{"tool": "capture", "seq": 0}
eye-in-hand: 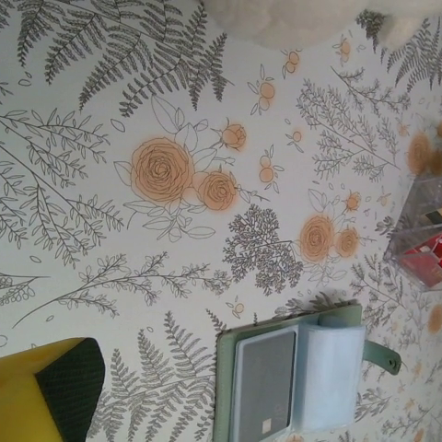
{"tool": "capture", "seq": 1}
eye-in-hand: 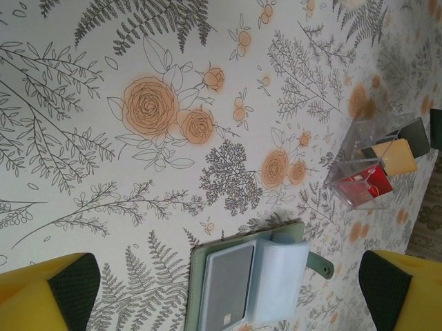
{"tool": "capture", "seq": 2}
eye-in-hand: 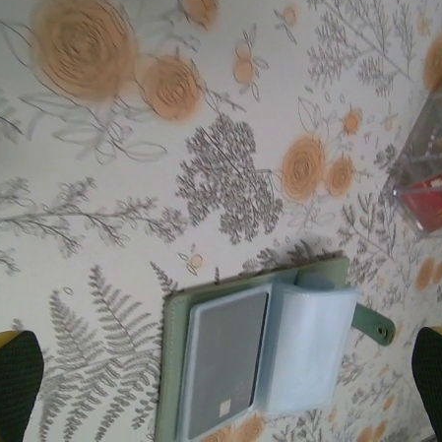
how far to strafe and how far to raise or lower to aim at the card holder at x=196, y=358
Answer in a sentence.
To point right at the card holder at x=196, y=358, I need to shift 1.5 centimeters to the left and 9.8 centimeters down.
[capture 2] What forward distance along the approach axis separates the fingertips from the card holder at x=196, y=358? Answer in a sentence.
In the gripper's forward direction, the gap from the tips to the card holder at x=196, y=358 measures 8.5 centimeters.
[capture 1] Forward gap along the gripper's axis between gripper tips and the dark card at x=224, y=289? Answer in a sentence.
The forward offset of the dark card at x=224, y=289 from the gripper's fingertips along the approach axis is 10.9 centimeters.
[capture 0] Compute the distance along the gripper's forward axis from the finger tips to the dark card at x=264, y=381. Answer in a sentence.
Counting only the direction the gripper points, the dark card at x=264, y=381 is ahead of the jaw tips by 12.9 centimeters.
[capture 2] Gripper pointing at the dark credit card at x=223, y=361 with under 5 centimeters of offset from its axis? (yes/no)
No.
